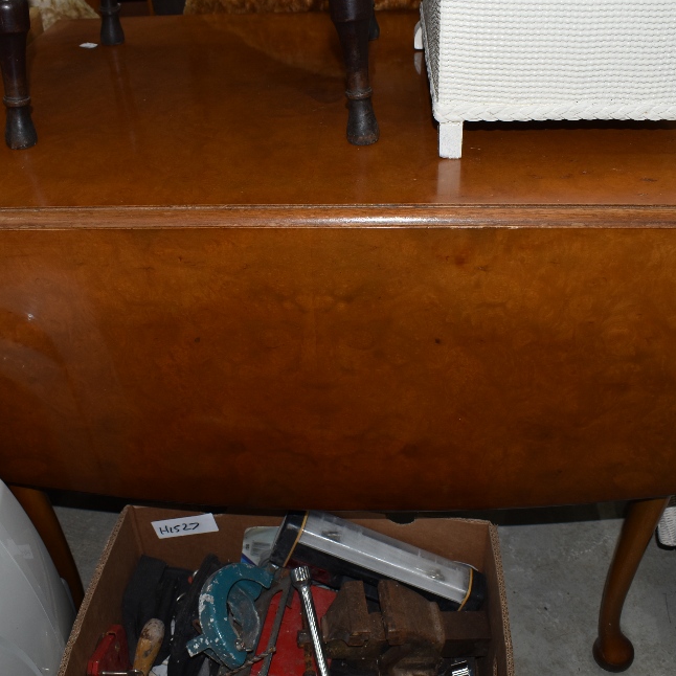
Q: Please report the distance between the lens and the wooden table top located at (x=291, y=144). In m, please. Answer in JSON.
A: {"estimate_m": 1.02}
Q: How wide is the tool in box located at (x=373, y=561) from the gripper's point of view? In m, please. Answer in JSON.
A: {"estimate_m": 0.07}
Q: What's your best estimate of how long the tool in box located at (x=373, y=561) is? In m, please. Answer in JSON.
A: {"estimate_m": 0.25}
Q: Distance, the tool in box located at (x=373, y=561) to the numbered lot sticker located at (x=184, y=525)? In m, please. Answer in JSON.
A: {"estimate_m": 0.24}
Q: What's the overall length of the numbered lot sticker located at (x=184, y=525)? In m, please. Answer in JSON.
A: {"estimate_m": 0.08}
